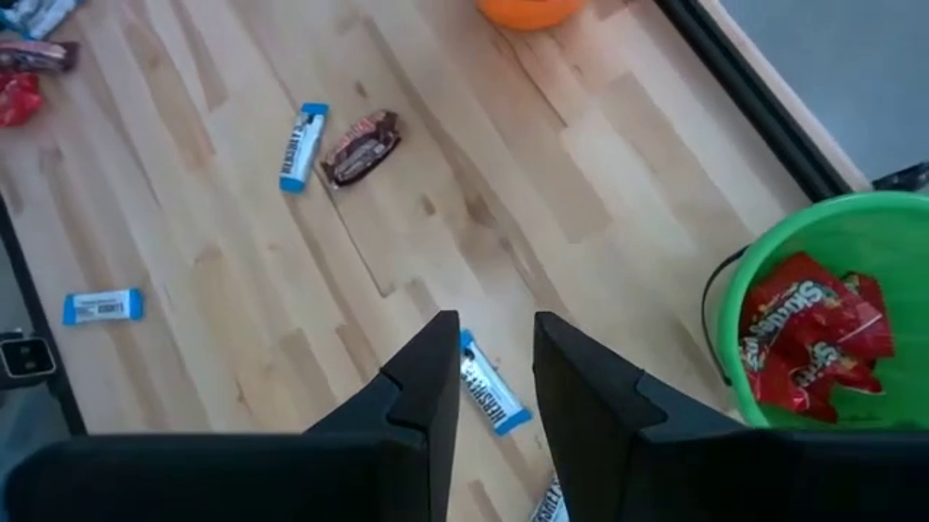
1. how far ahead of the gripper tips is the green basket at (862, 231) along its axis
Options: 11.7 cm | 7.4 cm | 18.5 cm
18.5 cm
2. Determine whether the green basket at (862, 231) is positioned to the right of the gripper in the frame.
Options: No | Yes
Yes
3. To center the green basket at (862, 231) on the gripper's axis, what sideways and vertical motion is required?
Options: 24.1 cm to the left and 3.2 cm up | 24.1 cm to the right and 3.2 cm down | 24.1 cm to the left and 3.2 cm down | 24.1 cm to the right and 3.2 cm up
24.1 cm to the right and 3.2 cm down
